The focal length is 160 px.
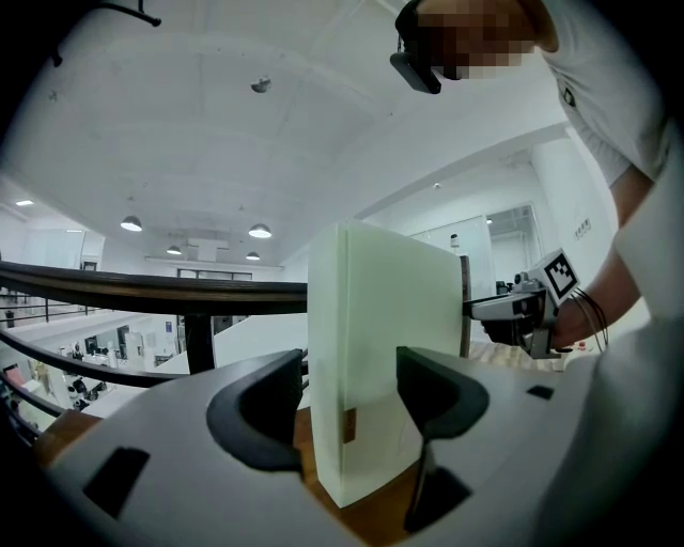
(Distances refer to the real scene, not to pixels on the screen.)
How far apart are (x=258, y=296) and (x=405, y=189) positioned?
199.9 cm

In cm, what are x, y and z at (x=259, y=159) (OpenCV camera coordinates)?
(-172.7, -231.2, 264.2)

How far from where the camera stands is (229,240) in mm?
5429

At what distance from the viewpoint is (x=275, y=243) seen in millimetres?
6260

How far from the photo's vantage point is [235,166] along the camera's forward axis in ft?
8.725

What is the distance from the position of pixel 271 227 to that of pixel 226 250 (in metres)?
2.176

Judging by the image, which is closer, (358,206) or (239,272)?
(358,206)

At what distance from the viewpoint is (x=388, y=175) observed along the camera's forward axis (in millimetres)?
1896

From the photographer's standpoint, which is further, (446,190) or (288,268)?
(288,268)

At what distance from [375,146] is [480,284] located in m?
3.029

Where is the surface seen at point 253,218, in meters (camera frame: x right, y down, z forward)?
(-3.002, -1.832, 4.782)

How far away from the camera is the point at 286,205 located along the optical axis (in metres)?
4.373

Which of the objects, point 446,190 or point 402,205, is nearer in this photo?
point 446,190

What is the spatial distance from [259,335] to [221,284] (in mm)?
1568

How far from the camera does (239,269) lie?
19.329ft

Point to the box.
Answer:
(369, 331)

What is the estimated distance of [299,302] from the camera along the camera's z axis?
38.9 cm

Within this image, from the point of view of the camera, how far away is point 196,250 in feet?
14.635

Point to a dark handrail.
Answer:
[150, 291]
